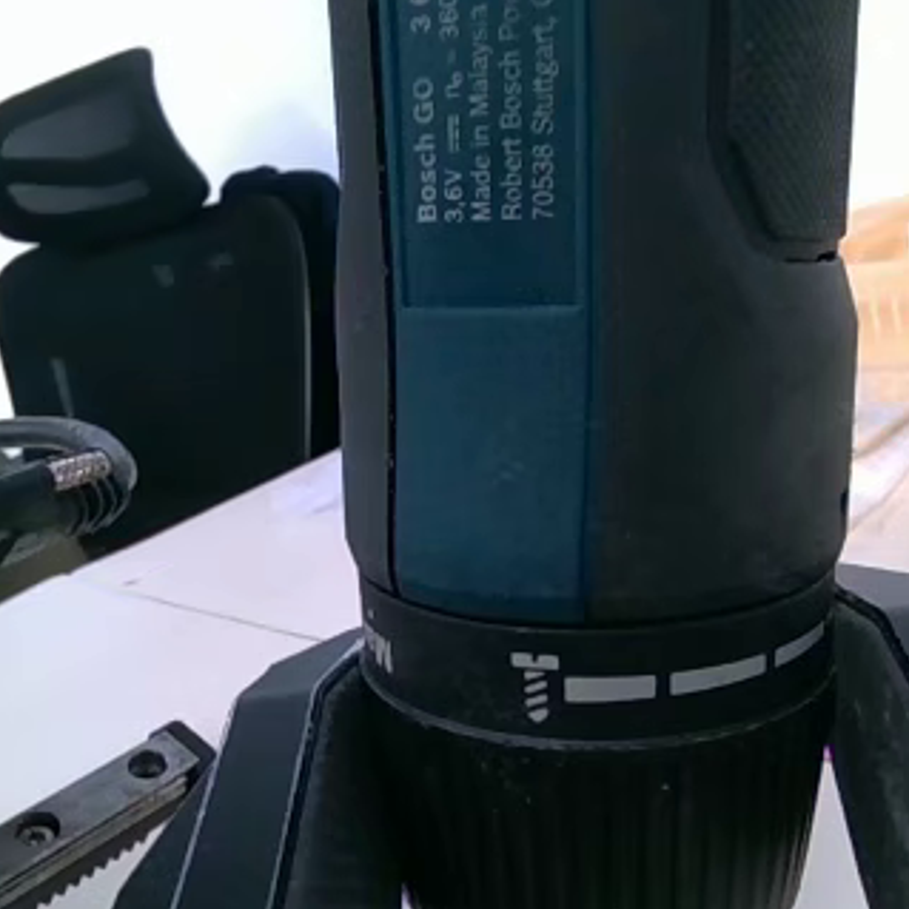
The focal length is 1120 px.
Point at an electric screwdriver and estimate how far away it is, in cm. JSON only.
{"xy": [596, 92], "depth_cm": 6.3}
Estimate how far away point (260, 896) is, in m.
0.063
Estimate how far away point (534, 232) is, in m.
0.066
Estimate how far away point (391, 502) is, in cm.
7.6
